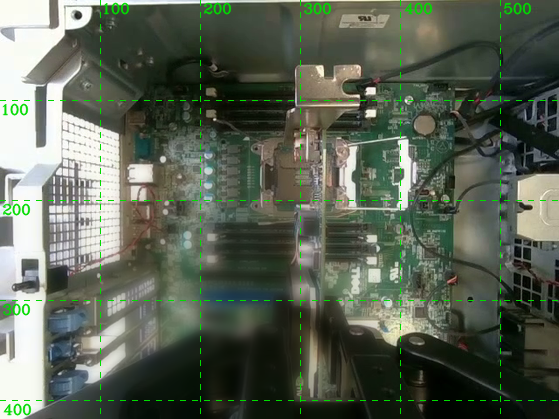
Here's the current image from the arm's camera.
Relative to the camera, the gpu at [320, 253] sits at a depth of 0.148 m.
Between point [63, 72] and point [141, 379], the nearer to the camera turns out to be point [141, 379].
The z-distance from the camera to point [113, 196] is 0.292 m.
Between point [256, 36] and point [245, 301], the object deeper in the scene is point [245, 301].
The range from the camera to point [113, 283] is 0.264 m.
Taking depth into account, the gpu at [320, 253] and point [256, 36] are 0.174 m apart.
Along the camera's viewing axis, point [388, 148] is 0.326 m out.
